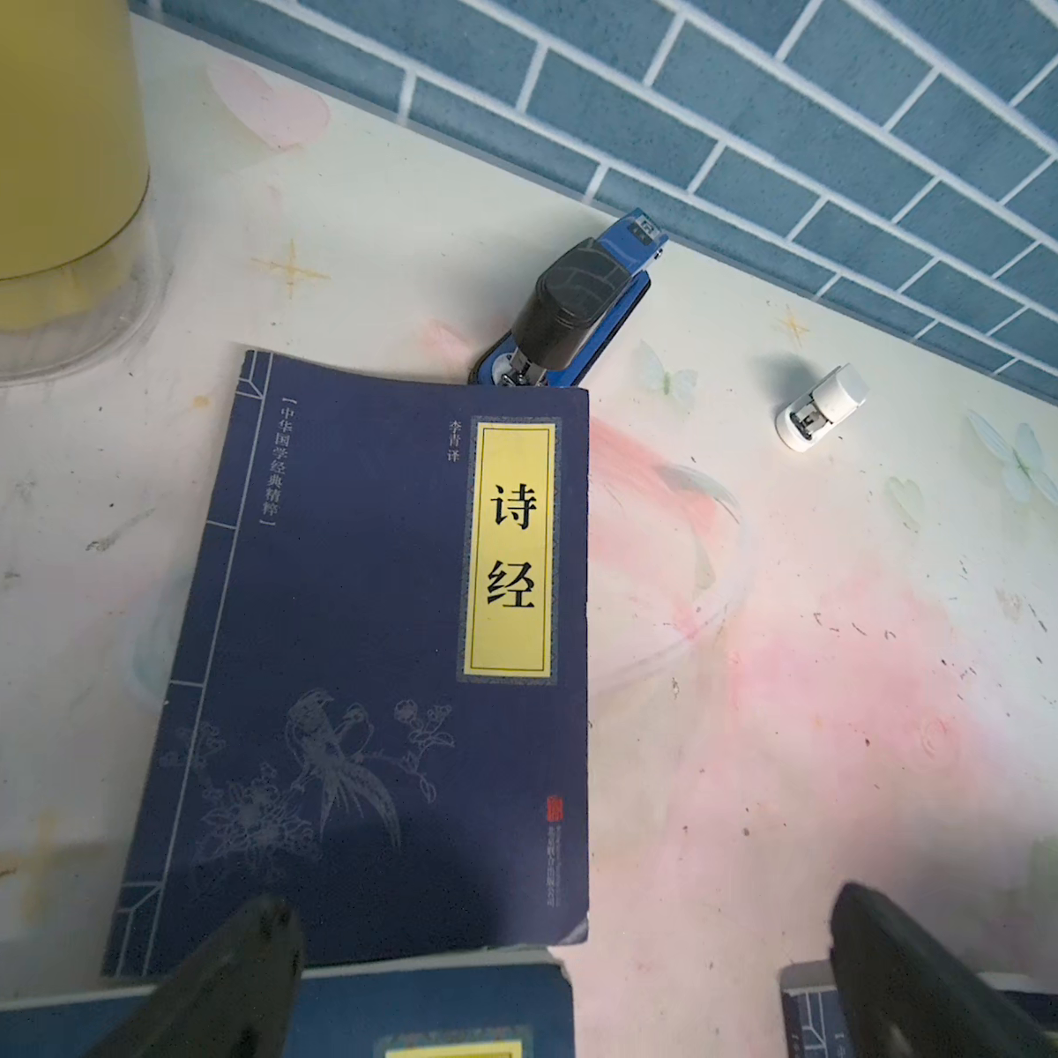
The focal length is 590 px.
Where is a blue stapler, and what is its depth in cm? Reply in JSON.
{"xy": [585, 295], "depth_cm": 23.4}
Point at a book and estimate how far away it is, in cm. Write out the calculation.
Position in the image: (368, 773)
Opposite edges: (173, 664), (585, 665)
Size in pixels = √((585 - 173)² + (665 - 664)²) = 412 px
True size ≈ 12.6 cm
Distance from the camera = focal length × true size / size in pixels = 590 × 12.6 / 412 = 18.0 cm
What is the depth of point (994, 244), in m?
0.443
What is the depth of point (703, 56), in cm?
32.5
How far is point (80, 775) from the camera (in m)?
0.161
